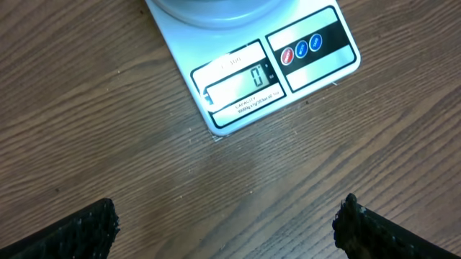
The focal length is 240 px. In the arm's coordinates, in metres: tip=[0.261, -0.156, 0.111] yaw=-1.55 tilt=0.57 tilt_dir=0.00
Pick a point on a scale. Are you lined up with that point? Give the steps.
Scale: at (261, 50)
Going straight down, the gripper lands at: (228, 181)
Error right in the picture ≈ 0.028 m
Error up in the picture ≈ 0.114 m
Picture right, in the arm's axes = (cos(yaw), sin(yaw)) = (cos(-1.55), sin(-1.55)) = (0.021, -1.000)
Picture up, in the arm's axes = (-sin(yaw), cos(yaw)) = (1.000, 0.021)
Move = error right * picture right + error up * picture up = 0.028 * (0.021, -1.000) + 0.114 * (1.000, 0.021) = (0.115, -0.026) m
Goal = tip + move = (0.261, -0.156) + (0.115, -0.026) = (0.376, -0.182) m
Length of the move = sqrt(0.115^2 + (-0.026)^2) = 0.118 m
Lined up (within 0.02 m)? 0.118 >= 0.02, so no
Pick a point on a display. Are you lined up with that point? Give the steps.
Display: at (238, 86)
Going straight down, the gripper lands at: (228, 181)
Error right in the picture ≈ 0.008 m
Error up in the picture ≈ 0.083 m
Picture right, in the arm's axes = (cos(yaw), sin(yaw)) = (cos(-1.55), sin(-1.55)) = (0.021, -1.000)
Picture up, in the arm's axes = (-sin(yaw), cos(yaw)) = (1.000, 0.021)
Move = error right * picture right + error up * picture up = 0.008 * (0.021, -1.000) + 0.083 * (1.000, 0.021) = (0.083, -0.006) m
Goal = tip + move = (0.261, -0.156) + (0.083, -0.006) = (0.344, -0.162) m
Length of the move = sqrt(0.083^2 + (-0.006)^2) = 0.083 m
Lined up (within 0.02 m)? 0.083 >= 0.02, so no
